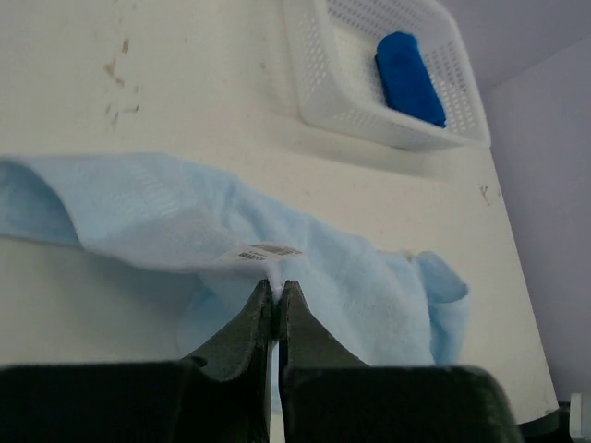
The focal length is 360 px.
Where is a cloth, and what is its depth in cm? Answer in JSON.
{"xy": [409, 91], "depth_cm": 55.1}
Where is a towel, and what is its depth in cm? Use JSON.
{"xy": [150, 211], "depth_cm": 28.7}
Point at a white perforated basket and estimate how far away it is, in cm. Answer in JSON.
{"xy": [339, 103], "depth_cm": 38.4}
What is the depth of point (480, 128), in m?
0.57
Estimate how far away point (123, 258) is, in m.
0.27
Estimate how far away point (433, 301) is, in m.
0.48
